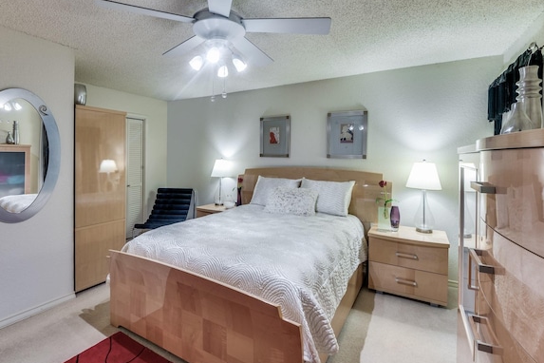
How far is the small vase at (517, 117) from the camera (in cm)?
95.8
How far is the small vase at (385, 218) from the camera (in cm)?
310.7
